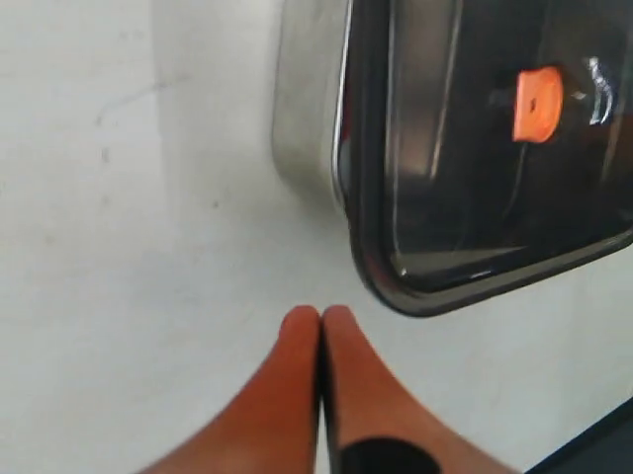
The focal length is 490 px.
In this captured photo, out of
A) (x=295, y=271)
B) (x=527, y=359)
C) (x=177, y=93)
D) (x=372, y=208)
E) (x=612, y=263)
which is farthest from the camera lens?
(x=612, y=263)

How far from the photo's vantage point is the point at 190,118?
0.630 feet

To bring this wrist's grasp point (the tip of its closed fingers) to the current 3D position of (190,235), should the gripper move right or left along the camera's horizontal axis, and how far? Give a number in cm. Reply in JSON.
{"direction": "left", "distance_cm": 5.3}

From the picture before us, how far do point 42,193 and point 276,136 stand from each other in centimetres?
8.9

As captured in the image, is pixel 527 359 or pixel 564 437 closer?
pixel 527 359

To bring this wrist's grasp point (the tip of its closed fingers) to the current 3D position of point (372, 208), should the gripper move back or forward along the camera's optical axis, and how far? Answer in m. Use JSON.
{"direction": "forward", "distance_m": 0.042}

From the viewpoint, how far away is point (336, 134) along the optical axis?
160 mm

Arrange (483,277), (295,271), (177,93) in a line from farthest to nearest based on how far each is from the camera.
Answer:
1. (295,271)
2. (483,277)
3. (177,93)

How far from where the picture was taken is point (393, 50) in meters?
0.153

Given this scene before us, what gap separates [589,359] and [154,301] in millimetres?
440

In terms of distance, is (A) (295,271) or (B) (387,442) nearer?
(B) (387,442)

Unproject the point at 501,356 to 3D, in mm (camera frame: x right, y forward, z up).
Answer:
(142, 373, -108)

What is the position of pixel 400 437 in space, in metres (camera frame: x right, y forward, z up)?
(0.011, 0.066, -0.030)

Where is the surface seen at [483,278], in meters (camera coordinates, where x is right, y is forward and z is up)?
(0.072, 0.209, -0.027)

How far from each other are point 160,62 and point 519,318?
32.1 centimetres

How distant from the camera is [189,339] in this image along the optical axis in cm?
21.2

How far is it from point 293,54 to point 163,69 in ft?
0.161

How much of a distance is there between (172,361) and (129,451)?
40 millimetres

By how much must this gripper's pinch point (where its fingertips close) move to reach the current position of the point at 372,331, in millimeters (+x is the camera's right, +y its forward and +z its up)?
(31, 161, -35)

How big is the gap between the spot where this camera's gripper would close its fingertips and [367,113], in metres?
0.074

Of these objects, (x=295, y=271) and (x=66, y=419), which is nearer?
(x=66, y=419)

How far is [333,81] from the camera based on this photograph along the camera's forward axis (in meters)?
0.160

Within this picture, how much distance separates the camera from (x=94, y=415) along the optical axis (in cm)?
19.4

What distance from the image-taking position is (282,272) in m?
0.234

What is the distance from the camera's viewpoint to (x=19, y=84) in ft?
0.516

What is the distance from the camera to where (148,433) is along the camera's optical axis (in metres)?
0.210

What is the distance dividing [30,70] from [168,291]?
9.5 cm
